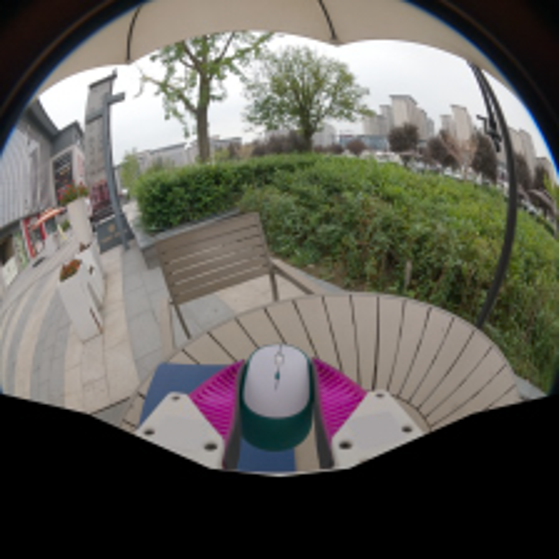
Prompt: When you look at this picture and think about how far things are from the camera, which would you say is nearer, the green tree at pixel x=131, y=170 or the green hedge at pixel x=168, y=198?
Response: green hedge

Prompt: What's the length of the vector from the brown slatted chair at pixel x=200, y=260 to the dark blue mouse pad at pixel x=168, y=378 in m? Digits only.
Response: 0.589

